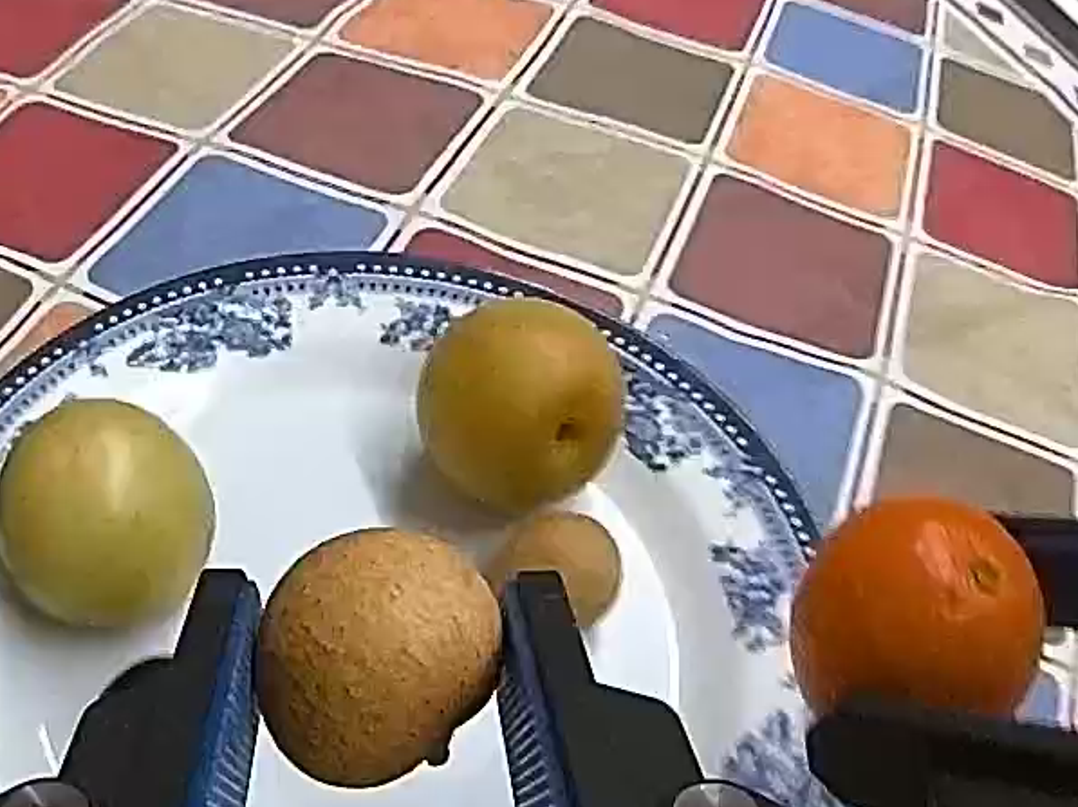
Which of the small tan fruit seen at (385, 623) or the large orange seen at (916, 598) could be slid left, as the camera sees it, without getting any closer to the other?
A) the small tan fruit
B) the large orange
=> A) the small tan fruit
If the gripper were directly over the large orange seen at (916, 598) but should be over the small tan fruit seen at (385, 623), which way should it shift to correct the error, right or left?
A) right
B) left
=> B) left
